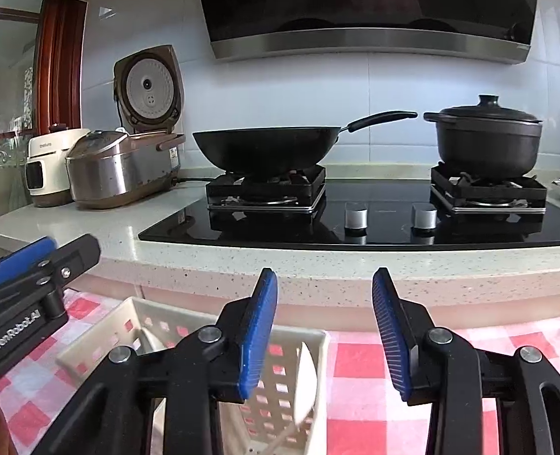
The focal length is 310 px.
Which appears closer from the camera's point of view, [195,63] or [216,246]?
[216,246]

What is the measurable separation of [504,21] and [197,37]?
36.39 inches

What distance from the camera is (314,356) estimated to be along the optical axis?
0.157 meters

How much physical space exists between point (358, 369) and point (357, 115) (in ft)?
2.332

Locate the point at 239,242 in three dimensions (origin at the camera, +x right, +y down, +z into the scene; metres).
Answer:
(-0.058, 0.022, 0.440)

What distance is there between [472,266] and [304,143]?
339 mm

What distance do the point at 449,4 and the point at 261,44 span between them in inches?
20.02

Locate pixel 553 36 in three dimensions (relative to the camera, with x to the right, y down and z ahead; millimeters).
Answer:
(862, -610, 536)

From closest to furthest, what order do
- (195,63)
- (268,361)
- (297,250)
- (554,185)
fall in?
(268,361)
(297,250)
(554,185)
(195,63)

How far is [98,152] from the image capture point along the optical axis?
614 mm

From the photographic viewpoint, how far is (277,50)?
0.728 metres

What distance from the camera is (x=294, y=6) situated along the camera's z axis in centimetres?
61.8

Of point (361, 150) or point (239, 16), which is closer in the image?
point (239, 16)

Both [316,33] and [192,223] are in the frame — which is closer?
[192,223]

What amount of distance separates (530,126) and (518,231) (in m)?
0.195

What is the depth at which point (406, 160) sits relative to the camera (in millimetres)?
822

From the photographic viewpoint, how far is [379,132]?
0.820m

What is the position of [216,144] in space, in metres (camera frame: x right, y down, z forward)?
(-0.118, -0.149, 0.540)

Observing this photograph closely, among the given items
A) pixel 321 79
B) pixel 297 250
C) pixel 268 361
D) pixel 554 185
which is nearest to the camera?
pixel 268 361

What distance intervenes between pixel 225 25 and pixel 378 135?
0.540m

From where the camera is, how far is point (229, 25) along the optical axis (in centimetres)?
68.5

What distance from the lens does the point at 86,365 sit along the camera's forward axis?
0.154 metres

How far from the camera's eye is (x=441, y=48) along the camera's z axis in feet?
2.021
